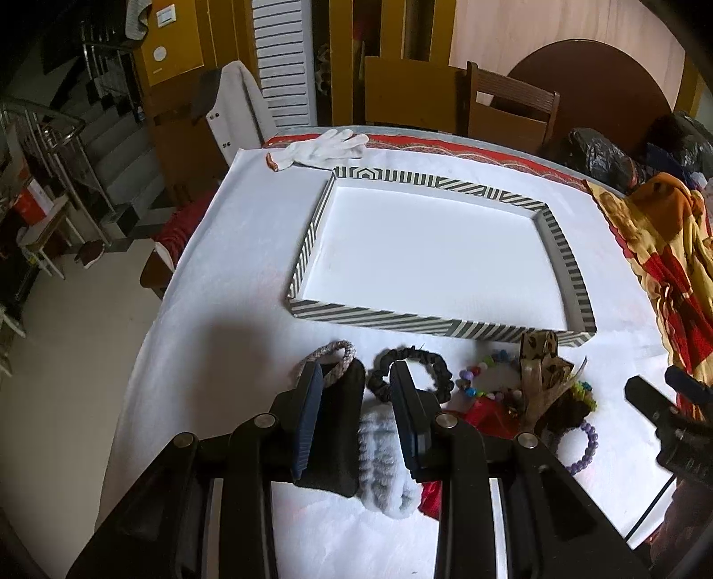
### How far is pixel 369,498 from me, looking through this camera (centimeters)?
15.3 centimeters

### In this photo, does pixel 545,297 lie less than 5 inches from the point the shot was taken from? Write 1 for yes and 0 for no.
0

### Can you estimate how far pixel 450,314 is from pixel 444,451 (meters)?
0.212 meters

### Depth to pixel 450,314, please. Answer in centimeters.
26.7 centimeters

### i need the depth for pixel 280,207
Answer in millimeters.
360 millimeters

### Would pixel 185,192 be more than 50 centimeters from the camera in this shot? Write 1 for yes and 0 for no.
1

